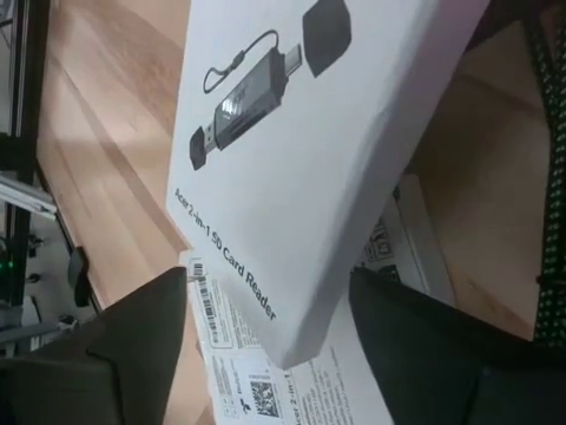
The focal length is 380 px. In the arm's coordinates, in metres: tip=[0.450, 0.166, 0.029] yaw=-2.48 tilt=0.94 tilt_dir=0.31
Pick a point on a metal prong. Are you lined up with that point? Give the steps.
Metal prong: at (294, 59)
Where the gripper would land, going straight down: (270, 279)
Offset right in the picture ≈ 0.021 m
Offset up in the picture ≈ 0.052 m
Picture right, in the arm's axes = (cos(yaw), sin(yaw)) = (cos(-2.48), sin(-2.48)) = (-0.789, -0.614)
Picture up, in the arm's axes = (-sin(yaw), cos(yaw)) = (0.614, -0.789)
Move = offset right * picture right + offset up * picture up = 0.021 * (-0.789, -0.614) + 0.052 * (0.614, -0.789) = (0.015, -0.054) m
Goal = tip + move = (0.450, 0.166) + (0.015, -0.054) = (0.465, 0.112) m
Length of the move = sqrt(0.015^2 + (-0.054)^2) = 0.056 m
Lined up (within 0.02 m)? 0.056 >= 0.02, so no
